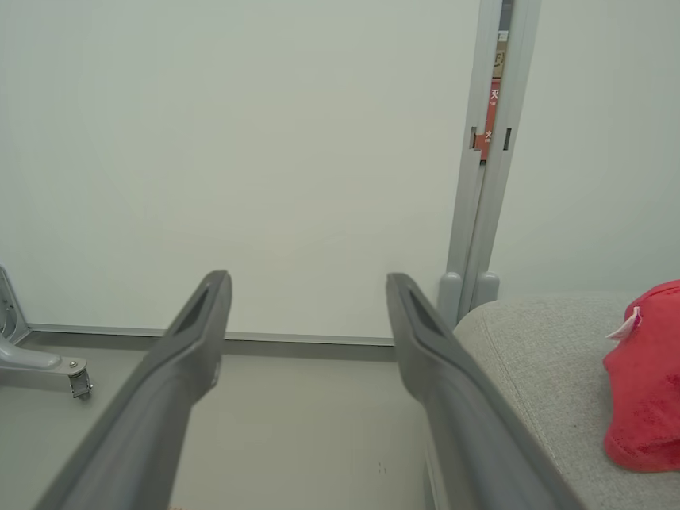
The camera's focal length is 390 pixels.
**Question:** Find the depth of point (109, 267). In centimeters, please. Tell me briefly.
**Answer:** 76.3 cm from the camera.

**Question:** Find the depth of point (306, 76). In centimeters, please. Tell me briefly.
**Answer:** 61.4 cm from the camera.

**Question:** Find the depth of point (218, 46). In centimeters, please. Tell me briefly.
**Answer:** 59.3 cm from the camera.

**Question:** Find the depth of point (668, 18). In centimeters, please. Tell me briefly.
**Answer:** 57.6 cm from the camera.

